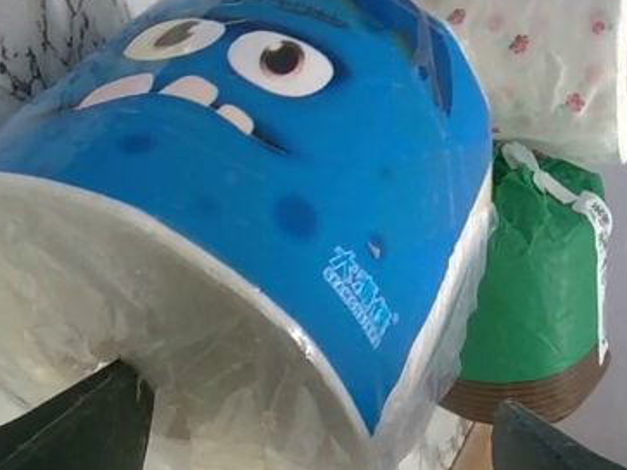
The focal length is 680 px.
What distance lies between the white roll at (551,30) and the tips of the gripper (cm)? 27.1 cm
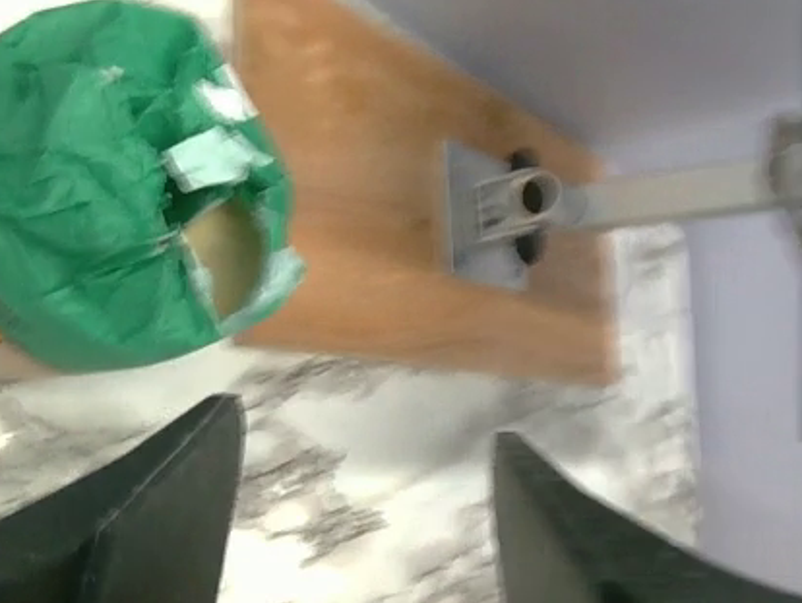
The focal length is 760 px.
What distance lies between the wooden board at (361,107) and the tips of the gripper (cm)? 36.7 cm
